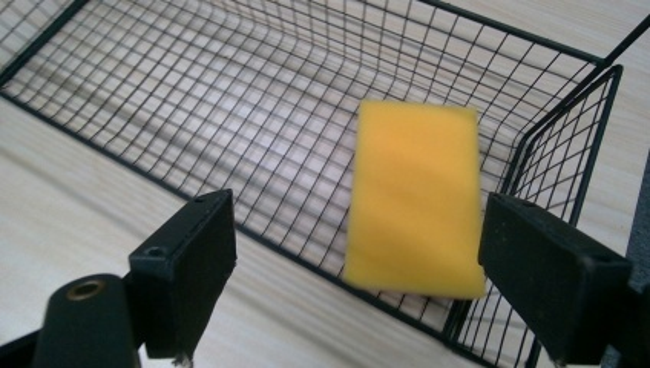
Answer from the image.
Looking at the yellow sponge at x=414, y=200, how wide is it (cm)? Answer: Close to 6.8 cm.
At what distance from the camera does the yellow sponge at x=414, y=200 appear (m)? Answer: Depth: 0.177 m.
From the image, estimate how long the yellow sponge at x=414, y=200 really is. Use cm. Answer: It comes to about 10.6 cm.
